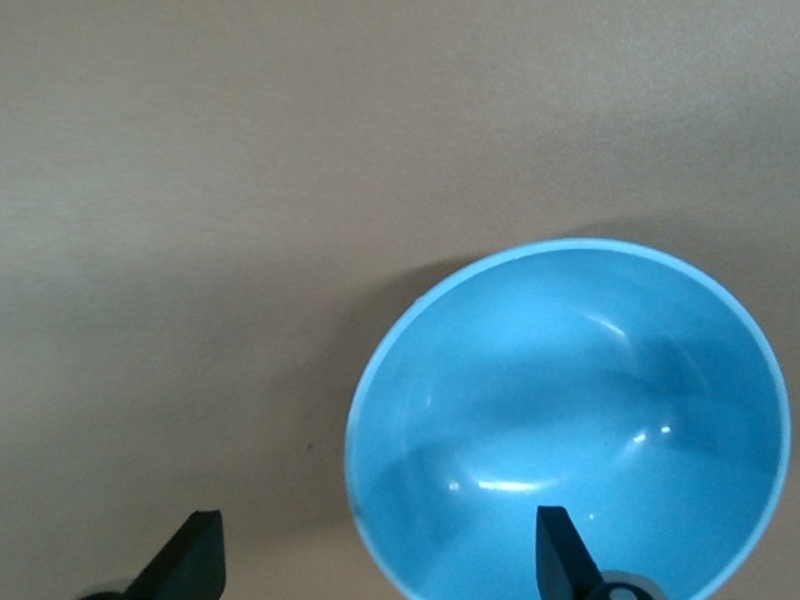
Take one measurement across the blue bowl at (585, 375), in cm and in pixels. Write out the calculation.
True size ≈ 13.2 cm
Opposite edges: (347, 488), (784, 387)
Size in pixels = √((784 − 347)² + (488 − 387)²) = 449 px
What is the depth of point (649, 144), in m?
0.205
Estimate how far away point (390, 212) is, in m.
0.208
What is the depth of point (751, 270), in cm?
21.5
